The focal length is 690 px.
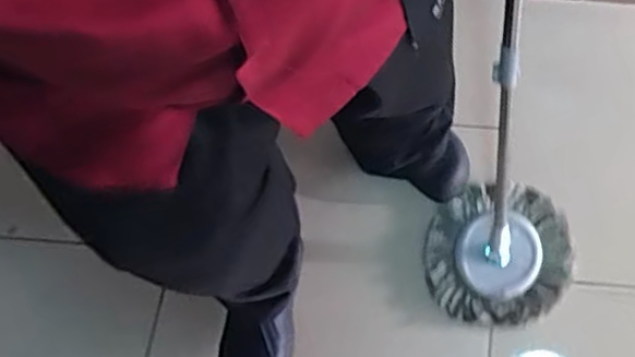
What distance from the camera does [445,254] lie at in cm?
128.2

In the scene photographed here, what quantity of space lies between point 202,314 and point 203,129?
0.858m

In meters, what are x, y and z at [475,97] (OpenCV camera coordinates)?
(0.301, -0.153, 1.301)

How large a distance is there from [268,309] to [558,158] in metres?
0.660

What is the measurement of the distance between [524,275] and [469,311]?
0.117 metres

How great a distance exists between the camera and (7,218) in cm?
152.4

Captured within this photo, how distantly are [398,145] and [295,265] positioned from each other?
0.267 meters

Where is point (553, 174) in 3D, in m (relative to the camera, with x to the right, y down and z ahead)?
(0.505, -0.004, 1.436)

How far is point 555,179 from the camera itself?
1.431 meters

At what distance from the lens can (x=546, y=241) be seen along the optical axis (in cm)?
124.2

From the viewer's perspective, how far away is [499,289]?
49.08 inches

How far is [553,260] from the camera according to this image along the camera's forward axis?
1228 millimetres

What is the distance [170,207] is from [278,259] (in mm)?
605

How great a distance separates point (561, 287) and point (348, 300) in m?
0.405

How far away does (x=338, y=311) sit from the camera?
1378mm

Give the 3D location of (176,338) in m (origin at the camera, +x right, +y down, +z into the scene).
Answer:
(-0.229, 0.275, 1.390)

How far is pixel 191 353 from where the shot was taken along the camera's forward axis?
4.518 ft

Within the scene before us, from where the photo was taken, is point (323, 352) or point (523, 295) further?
point (323, 352)

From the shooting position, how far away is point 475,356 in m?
1.281
